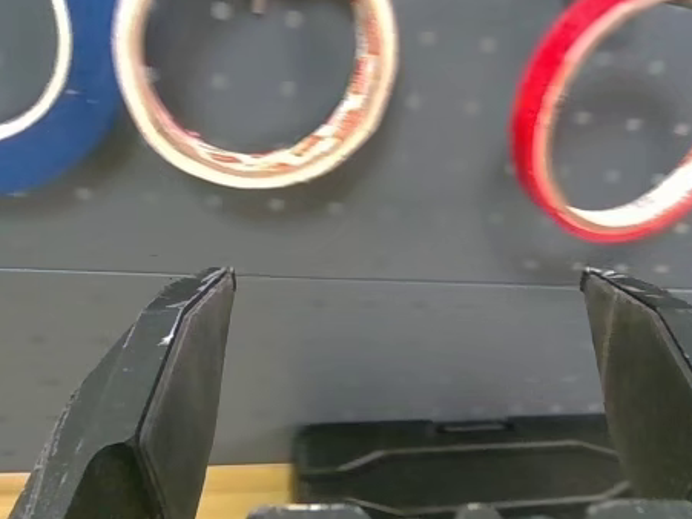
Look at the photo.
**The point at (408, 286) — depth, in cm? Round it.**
Around 28 centimetres.

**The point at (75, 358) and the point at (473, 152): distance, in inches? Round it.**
Around 8 inches.

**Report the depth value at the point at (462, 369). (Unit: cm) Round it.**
Around 32 centimetres.

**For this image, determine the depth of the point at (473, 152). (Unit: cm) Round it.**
Around 25 centimetres.

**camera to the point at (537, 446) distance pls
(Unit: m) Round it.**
Around 0.33 metres.

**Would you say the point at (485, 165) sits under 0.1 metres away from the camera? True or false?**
False.

